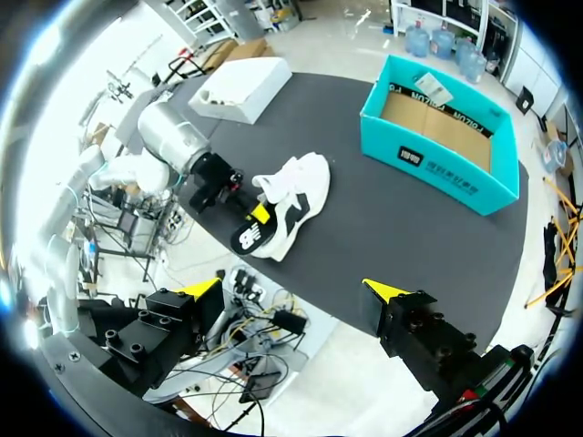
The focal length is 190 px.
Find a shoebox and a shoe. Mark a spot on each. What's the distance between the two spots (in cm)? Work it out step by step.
Shoebox: at (428, 125), depth ≈ 41.9 cm
Shoe: at (298, 188), depth ≈ 42.1 cm
Gap across the image ≈ 44.0 cm
Depth gap = 42.1 - 41.9 = 0.2 cm
Straight-line distance = sqrt(gap across the image^2 + depth gap^2) = sqrt(44.0^2 + 0.2^2) = 44.0 cm
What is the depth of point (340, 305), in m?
0.410
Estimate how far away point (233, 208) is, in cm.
56.3
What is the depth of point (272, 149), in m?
0.569
